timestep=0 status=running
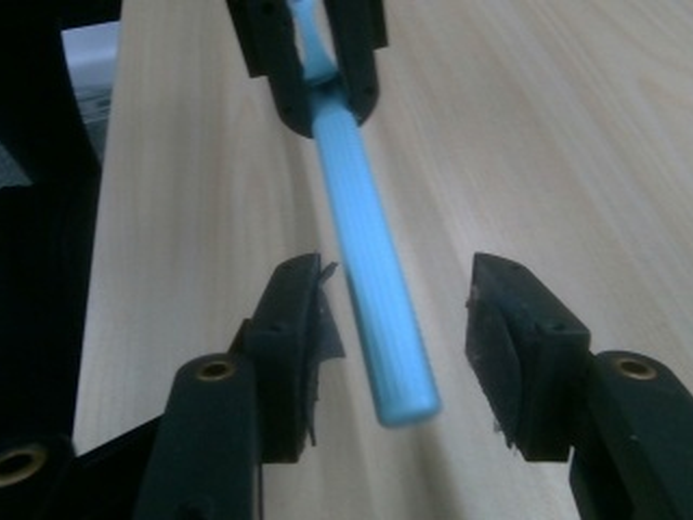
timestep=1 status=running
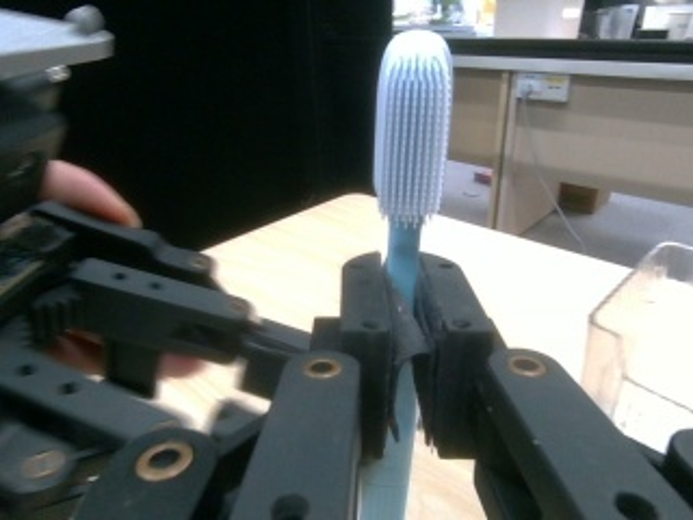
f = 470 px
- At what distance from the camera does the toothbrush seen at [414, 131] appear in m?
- Approximately 0.082 m
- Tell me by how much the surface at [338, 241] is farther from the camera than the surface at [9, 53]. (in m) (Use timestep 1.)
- Approximately 0.423 m
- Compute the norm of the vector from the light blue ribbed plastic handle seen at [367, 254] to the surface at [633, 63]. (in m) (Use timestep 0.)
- Approximately 0.189 m
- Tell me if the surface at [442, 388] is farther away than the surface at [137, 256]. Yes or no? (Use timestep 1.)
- No
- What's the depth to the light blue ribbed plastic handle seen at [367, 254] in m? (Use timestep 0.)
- Approximately 0.105 m
